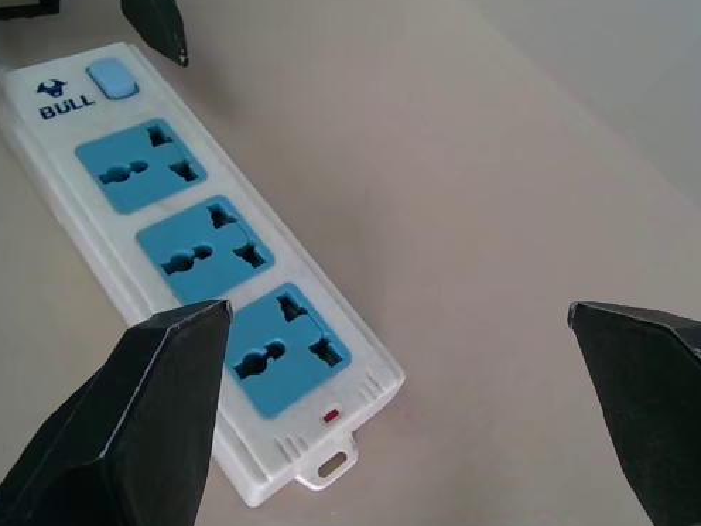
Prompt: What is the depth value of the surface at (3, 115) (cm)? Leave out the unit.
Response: 20.9

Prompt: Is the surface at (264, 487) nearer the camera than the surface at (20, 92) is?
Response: yes

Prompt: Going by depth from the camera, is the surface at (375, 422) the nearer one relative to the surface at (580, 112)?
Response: yes

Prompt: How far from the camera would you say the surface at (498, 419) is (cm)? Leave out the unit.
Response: 21.6

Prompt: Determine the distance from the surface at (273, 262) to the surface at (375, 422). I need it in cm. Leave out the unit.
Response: 6.9

